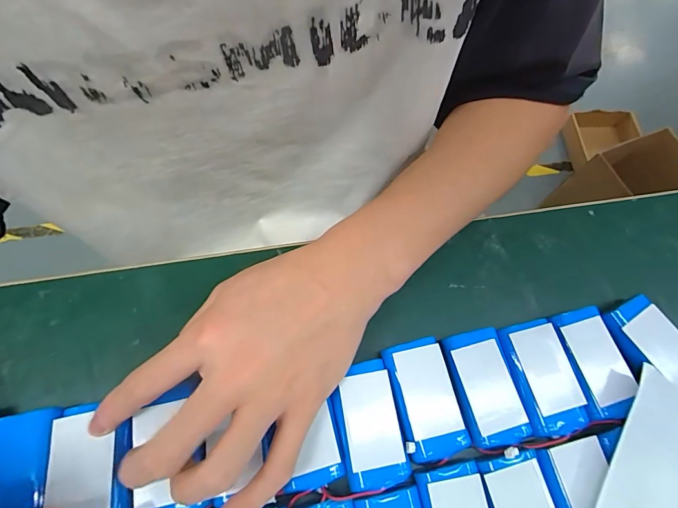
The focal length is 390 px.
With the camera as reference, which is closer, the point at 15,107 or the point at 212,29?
the point at 212,29

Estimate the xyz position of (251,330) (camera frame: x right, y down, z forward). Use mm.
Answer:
(-43, 38, 198)

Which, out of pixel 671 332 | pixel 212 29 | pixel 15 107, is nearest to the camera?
pixel 212 29

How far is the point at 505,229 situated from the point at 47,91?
308 mm

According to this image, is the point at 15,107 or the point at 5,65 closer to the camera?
the point at 5,65

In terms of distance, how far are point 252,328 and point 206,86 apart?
146 mm

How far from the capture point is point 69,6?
6.91 inches

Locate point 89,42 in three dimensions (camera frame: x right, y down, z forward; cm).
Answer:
(-12.1, -10.3, 19.3)

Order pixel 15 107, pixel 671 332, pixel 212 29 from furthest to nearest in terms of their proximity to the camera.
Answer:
pixel 671 332 > pixel 15 107 > pixel 212 29

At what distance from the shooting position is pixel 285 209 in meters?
0.38

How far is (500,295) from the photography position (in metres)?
0.28

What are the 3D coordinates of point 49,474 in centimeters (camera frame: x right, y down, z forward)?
(-15.2, 11.6, 21.3)

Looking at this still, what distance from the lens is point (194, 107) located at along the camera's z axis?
24.8 centimetres

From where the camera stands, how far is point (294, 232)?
1.324 ft

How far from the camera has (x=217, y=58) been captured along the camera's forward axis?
0.719ft

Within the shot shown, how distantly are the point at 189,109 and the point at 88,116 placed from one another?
0.188 feet

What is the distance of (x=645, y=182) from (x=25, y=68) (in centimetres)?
118.1

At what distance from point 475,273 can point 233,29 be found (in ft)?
0.72

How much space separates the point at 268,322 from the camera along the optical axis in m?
0.20

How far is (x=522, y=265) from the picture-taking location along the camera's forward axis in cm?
28.8

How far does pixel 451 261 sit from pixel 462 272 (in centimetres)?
1.1

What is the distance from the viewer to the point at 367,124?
0.29 meters

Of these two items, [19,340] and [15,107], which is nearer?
[15,107]
